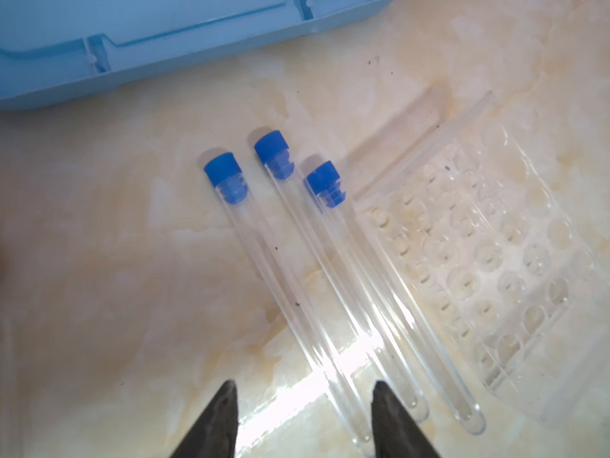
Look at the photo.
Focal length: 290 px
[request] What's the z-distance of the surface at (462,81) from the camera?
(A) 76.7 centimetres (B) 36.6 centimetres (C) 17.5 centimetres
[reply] (C) 17.5 centimetres
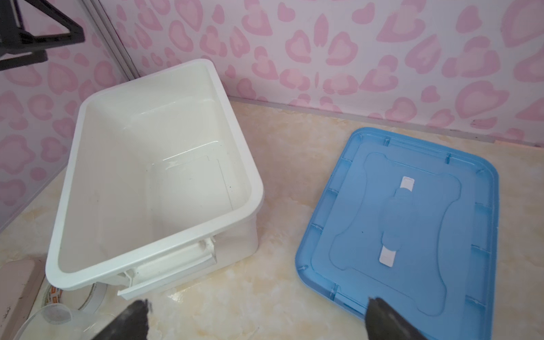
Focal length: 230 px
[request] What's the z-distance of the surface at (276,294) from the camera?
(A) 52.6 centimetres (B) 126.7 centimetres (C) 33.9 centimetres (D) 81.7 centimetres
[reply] (C) 33.9 centimetres
